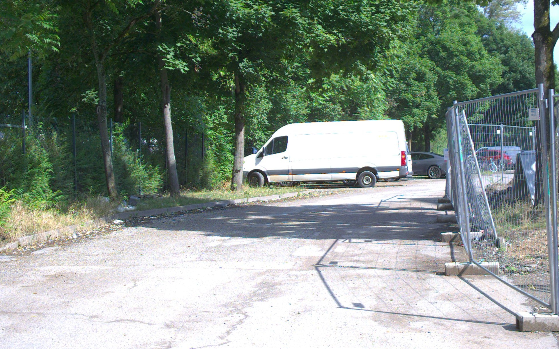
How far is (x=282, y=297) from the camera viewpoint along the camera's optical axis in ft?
34.2

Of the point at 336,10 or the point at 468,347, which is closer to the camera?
the point at 468,347

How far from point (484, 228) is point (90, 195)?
9.20 metres

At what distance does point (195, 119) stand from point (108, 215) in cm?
1721

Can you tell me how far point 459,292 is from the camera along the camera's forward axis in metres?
10.6

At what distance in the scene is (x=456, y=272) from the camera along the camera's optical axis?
1196 cm

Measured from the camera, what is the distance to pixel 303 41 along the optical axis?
27764 mm

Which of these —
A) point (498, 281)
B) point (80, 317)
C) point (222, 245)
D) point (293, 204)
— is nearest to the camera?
point (80, 317)

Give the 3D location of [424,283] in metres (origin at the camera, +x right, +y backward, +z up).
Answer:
(1.66, -11.24, -1.26)

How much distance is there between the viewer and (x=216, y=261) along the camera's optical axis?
1354cm

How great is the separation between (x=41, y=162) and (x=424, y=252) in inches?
315

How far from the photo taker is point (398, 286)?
11018mm

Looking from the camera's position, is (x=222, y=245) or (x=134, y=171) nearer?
(x=222, y=245)

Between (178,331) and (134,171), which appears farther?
(134,171)

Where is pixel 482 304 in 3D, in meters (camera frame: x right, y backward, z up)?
(2.01, -9.78, -1.30)

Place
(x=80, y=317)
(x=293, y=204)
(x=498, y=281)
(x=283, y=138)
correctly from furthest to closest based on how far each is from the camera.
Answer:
(x=283, y=138)
(x=293, y=204)
(x=498, y=281)
(x=80, y=317)

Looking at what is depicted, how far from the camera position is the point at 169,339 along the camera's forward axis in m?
8.22

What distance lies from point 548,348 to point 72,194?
1218cm

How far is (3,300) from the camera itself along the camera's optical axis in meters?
10.2

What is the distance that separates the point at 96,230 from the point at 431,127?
5308 cm

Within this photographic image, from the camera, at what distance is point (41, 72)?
30678 millimetres

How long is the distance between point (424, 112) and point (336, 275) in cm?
5155

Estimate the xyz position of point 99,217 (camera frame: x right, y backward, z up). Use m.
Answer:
(-3.37, -18.86, -0.88)
